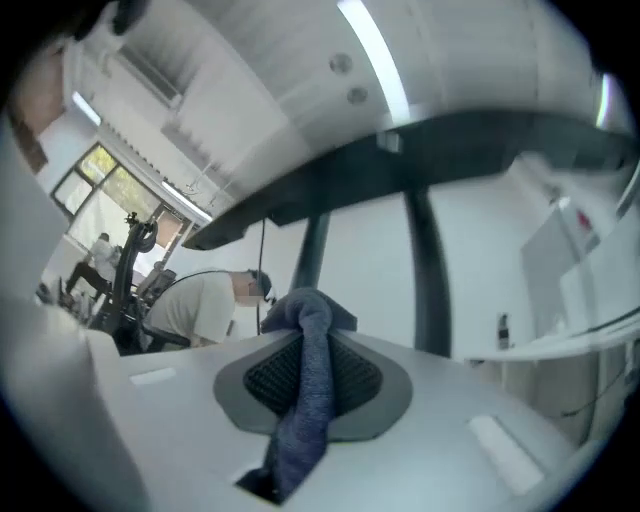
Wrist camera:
Input: For this image, determine the depth of the point at (298, 327).
[A] 10.0 centimeters
[B] 30.1 centimeters
[C] 14.4 centimeters
[D] 20.8 centimeters
Output: A
Input: For this image, determine the depth of the point at (310, 367).
[A] 14.8 centimeters
[B] 8.4 centimeters
Output: B
Input: For this image, determine the depth of the point at (324, 346).
[A] 20.1 centimeters
[B] 43.7 centimeters
[C] 9.2 centimeters
Output: C
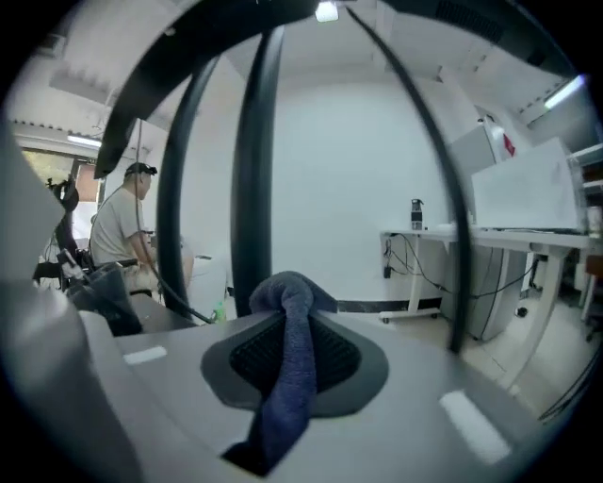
Input: For this image, determine the depth of the point at (297, 332).
[A] 8.7 centimeters
[B] 2.9 centimeters
[C] 5.0 centimeters
Output: A
Input: For this image, determine the depth of the point at (287, 305).
[A] 9.3 centimeters
[B] 17.0 centimeters
[C] 2.8 centimeters
[D] 5.1 centimeters
Output: A
Input: For this image, determine the depth of the point at (302, 316).
[A] 9.1 centimeters
[B] 14.3 centimeters
Output: A
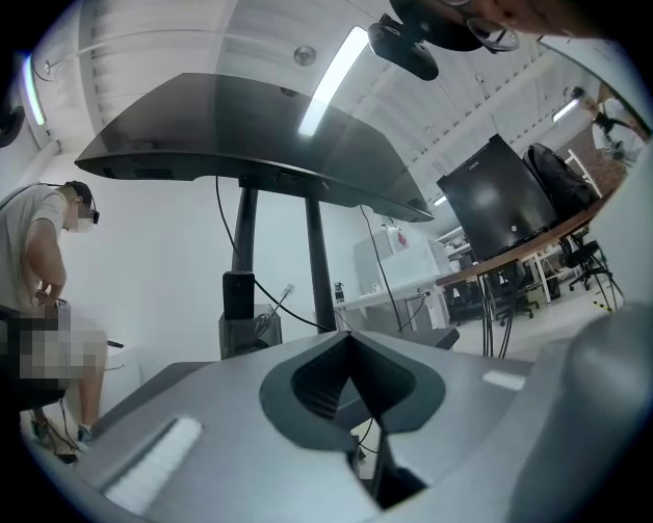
Input: For this image, determine the depth of the point at (399, 360).
[A] 9.9 centimeters
[B] 6.3 centimeters
Output: B
Input: For this image, determine the depth of the point at (362, 355).
[A] 8.6 centimeters
[B] 4.0 centimeters
[C] 18.5 centimeters
[D] 39.7 centimeters
Output: A
Input: For this image, determine the depth of the point at (388, 355).
[A] 2.4 centimeters
[B] 4.1 centimeters
[C] 1.4 centimeters
[D] 6.9 centimeters
Output: D
